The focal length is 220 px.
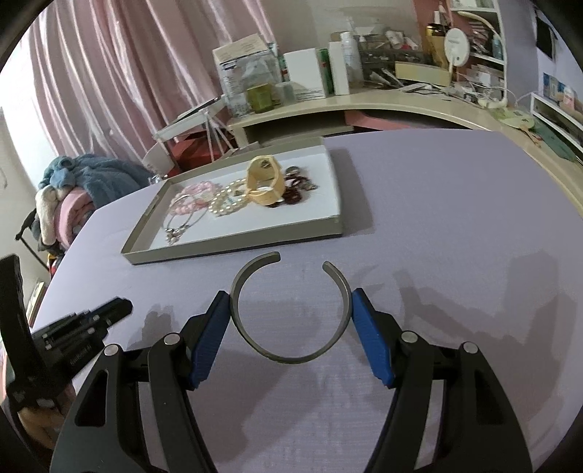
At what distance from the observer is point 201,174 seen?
0.371 m

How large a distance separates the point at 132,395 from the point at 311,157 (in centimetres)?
34.5

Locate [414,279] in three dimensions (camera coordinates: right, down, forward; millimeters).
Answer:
(101, 35, 162)

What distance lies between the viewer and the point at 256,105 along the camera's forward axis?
643 millimetres

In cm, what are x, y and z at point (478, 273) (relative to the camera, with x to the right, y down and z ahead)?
(16.4, 3.2, 14.3)

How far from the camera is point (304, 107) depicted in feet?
2.024

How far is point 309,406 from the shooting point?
0.388ft

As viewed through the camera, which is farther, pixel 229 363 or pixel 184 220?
pixel 184 220

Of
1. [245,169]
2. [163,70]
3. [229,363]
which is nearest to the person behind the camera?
[229,363]

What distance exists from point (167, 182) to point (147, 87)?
2.771 ft

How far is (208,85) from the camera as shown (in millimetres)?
801

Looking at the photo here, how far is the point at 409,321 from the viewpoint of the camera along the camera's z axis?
0.141 m

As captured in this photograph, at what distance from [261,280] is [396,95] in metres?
0.717

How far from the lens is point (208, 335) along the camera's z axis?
0.271 ft

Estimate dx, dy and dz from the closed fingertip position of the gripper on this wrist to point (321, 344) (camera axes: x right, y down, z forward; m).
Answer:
(0.021, 0.042, 0.019)

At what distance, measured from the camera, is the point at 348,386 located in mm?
122

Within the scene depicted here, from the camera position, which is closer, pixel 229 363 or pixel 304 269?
pixel 229 363

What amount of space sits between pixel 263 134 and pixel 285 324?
0.693 meters

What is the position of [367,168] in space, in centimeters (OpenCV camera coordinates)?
(10.3, -9.2, 28.1)

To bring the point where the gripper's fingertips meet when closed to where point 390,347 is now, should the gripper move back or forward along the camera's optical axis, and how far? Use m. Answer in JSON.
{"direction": "back", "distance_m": 0.060}

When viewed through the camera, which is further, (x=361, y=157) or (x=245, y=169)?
(x=245, y=169)

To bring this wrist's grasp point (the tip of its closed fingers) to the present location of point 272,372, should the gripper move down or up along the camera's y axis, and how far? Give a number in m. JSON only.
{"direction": "down", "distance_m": 0.062}

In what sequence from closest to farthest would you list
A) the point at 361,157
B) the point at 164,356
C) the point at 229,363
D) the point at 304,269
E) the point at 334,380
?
the point at 164,356
the point at 334,380
the point at 229,363
the point at 304,269
the point at 361,157

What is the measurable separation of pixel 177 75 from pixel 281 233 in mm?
1081

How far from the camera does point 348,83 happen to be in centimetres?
61.0

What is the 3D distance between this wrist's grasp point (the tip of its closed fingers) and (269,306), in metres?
0.059

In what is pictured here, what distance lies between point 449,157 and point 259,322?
33.3 cm
